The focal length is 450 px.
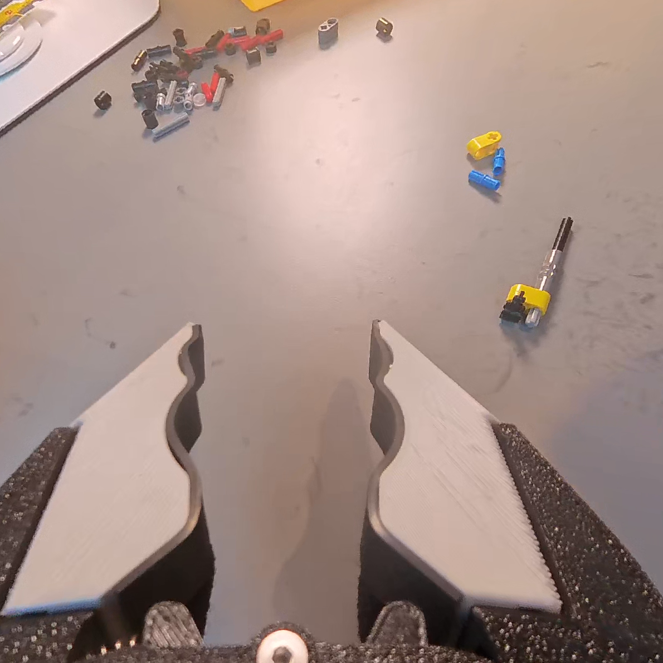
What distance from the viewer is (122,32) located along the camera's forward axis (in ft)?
1.08

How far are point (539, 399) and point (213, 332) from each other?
13.6 centimetres

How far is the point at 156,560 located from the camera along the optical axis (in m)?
0.06

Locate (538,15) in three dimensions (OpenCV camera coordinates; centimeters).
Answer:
(12.4, -19.0, 31.0)

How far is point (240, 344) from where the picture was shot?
0.638 feet

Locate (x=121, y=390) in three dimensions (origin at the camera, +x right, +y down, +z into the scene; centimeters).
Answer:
(-4.9, 1.4, 9.9)

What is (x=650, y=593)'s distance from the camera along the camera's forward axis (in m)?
0.06

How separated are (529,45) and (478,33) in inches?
1.28

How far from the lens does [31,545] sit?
0.203ft

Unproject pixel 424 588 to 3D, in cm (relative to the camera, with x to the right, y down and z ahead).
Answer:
(1.4, 3.9, 6.5)

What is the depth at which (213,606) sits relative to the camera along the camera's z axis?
14.0 centimetres

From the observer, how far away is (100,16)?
0.34 meters

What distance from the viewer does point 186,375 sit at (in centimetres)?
10.5

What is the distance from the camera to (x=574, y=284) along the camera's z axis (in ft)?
0.67
